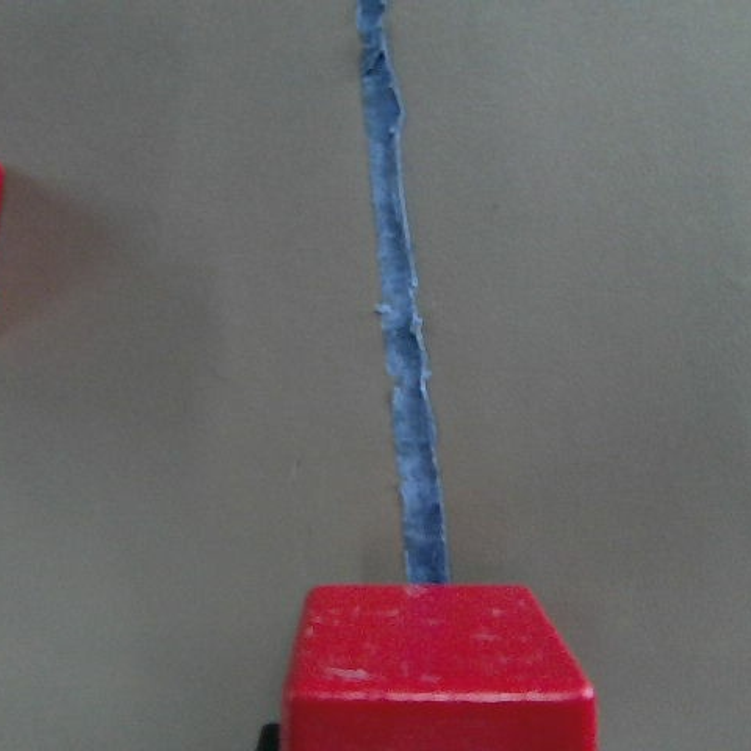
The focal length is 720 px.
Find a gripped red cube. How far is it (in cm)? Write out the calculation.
Position in the image: (435, 665)
Edge pixels: (291, 668), (579, 668)
Span in the image = 579 - 291 = 288 px
Actual span ≈ 4.4 cm
Distance from the camera = focal length × actual span / span in the image = 720 × 4.4 / 288 = 11.0 cm
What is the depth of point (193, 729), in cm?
17.8
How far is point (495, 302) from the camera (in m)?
0.167
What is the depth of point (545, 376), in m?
0.167
